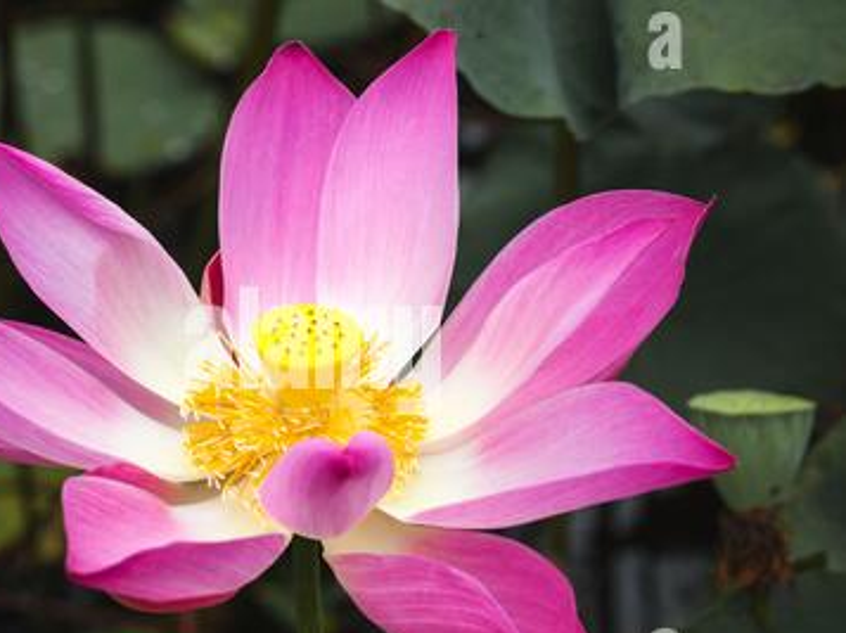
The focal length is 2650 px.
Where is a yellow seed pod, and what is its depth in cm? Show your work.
Pixel: (309, 344)
Edge pixels: (254, 337), (361, 349)
Size in pixels = √((361 − 254)² + (349 − 337)²) = 108 px
True size ≈ 2.6 cm
Distance from the camera = focal length × true size / size in pixels = 2650 × 2.6 / 108 = 63.8 cm
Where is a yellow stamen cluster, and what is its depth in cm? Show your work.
Pixel: (297, 399)
Edge pixels: (186, 425), (415, 382)
Size in pixels = √((415 − 186)² + (425 − 382)²) = 233 px
True size ≈ 5.7 cm
Distance from the camera = focal length × true size / size in pixels = 2650 × 5.7 / 233 = 64.8 cm
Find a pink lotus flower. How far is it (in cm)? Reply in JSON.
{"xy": [316, 373], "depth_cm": 64.3}
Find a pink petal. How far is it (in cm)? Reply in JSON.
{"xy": [5, 392], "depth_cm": 60.3}
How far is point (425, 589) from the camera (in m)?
0.56
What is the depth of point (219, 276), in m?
0.66
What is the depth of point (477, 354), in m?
0.64
